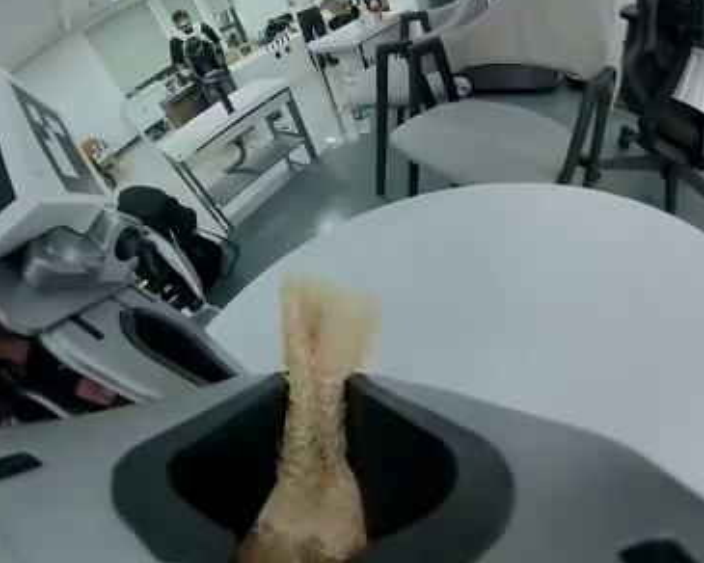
camera to the spot at (236, 270) distance pls
Use millimeters. Digits only. 1310
How far is the spot at (429, 110) from where the picture was taken (millimeters)? Digits only. 757
Can you tell me whether the spot at (500, 400) or the spot at (371, 230) is closer to the camera? spot at (500, 400)
How far off is the spot at (162, 76) from whoever took this picture (millimeters)? Digits only. 3776
